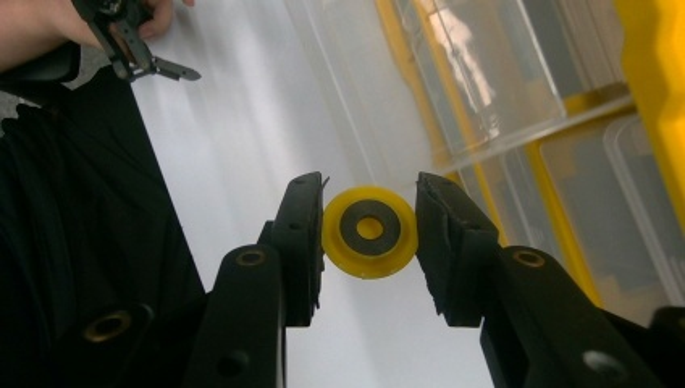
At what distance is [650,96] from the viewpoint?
111 mm

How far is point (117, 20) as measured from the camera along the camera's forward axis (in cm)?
32.6

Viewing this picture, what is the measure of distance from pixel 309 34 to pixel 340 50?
0.137ft

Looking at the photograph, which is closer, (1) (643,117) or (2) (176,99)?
(1) (643,117)

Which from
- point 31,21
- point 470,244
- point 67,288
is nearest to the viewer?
point 470,244

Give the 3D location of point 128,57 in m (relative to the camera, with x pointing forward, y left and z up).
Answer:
(0.336, 0.206, 0.131)

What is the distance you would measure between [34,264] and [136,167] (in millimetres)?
160

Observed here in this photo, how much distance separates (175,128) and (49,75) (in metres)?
0.17

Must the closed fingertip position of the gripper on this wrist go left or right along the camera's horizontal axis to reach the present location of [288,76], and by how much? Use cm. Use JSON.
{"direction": "left", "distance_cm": 7.3}

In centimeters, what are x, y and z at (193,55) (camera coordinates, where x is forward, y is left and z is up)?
(42.3, 18.0, 16.7)

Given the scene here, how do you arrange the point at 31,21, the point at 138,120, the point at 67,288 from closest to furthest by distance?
the point at 31,21, the point at 67,288, the point at 138,120

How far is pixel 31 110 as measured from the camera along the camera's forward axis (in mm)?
501

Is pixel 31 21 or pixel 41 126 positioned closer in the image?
pixel 31 21

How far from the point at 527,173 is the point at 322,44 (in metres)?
0.29

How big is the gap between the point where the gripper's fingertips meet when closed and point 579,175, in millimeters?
142

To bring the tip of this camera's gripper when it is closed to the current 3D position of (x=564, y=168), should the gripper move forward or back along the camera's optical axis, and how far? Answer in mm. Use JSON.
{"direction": "forward", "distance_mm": 84}

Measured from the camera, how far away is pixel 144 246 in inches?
18.86

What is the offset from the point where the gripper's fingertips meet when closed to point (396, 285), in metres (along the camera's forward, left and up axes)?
(0.310, -0.057, -0.104)

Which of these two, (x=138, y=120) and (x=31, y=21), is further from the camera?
(x=138, y=120)

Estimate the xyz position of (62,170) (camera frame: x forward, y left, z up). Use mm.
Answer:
(445, 358, 29)

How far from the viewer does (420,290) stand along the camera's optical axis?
0.42m

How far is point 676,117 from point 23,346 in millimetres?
549

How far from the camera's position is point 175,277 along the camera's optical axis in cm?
48.9

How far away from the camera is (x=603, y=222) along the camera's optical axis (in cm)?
18.2

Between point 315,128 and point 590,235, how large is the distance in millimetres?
302

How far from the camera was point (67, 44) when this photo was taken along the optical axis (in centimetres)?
42.8

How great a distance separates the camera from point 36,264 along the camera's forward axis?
1.272 ft
